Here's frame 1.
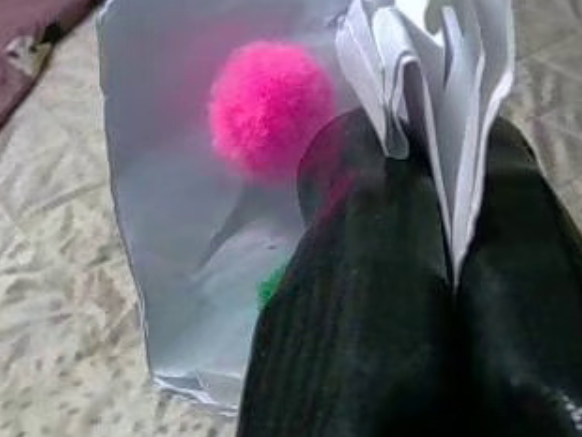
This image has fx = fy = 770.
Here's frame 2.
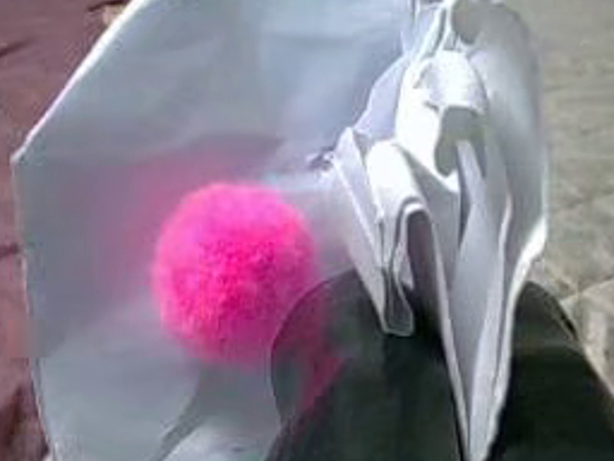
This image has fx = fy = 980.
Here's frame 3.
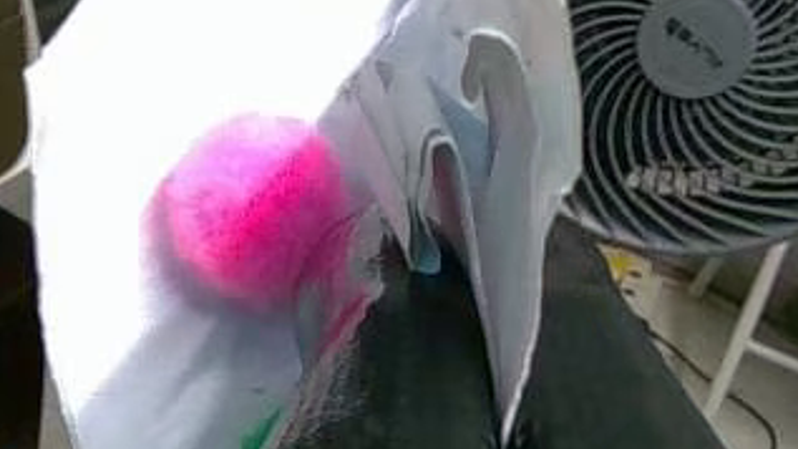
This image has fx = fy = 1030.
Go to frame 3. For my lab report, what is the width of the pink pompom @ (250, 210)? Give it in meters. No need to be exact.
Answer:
0.02 m
